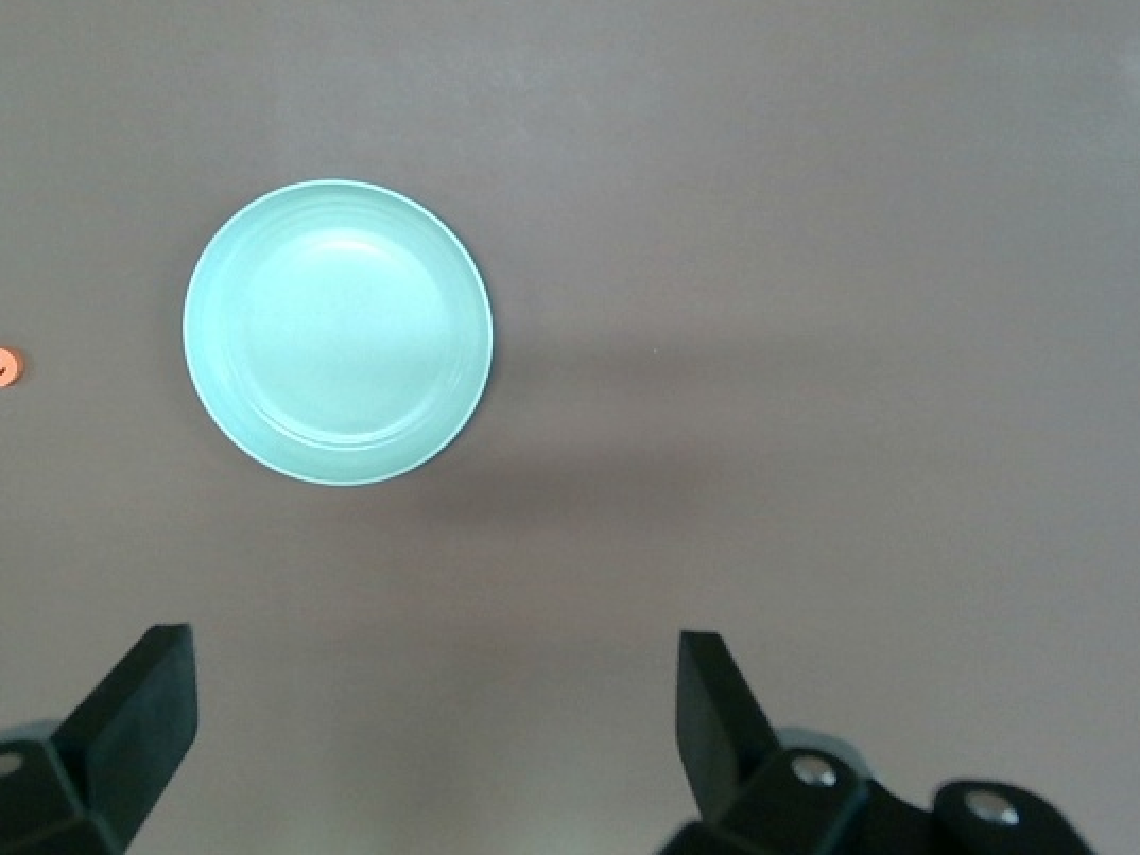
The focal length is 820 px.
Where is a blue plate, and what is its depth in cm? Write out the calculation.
Position in the image: (338, 315)
Endpoints: (183, 333), (491, 333)
Size in the image = 491 - 183 = 308 px
True size ≈ 19.7 cm
Distance = focal length · true size / size in the image = 820 · 19.7 / 308 = 52.4 cm
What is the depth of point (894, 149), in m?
0.529
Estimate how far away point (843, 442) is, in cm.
55.9
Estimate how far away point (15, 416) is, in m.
0.563
